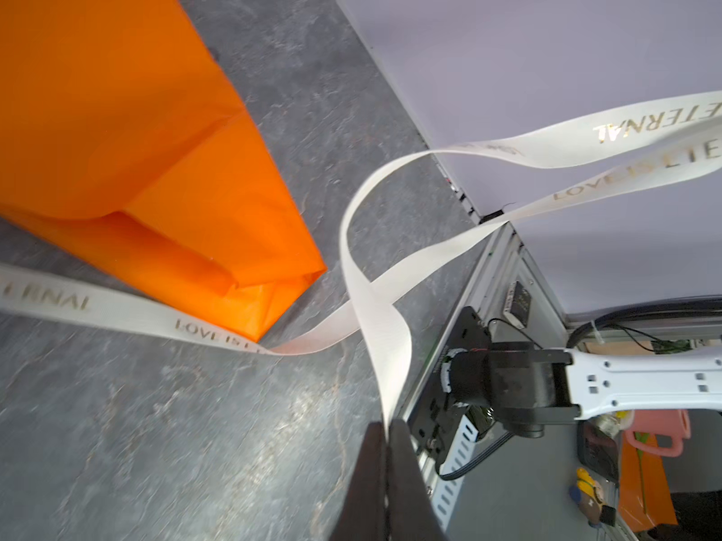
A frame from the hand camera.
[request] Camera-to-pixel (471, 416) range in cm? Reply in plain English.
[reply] It's 41.9 cm away.
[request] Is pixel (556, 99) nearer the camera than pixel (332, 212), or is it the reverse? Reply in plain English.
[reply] Pixel (332, 212), it seems.
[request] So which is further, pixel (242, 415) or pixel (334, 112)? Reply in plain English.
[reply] I think pixel (334, 112).
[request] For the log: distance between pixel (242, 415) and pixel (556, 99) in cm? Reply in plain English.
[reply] Approximately 53.5 cm.
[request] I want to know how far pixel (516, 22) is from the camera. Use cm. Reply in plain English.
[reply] Pixel (516, 22) sits about 38.8 cm away.
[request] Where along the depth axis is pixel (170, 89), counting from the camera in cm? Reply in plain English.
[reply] Roughly 26.5 cm.
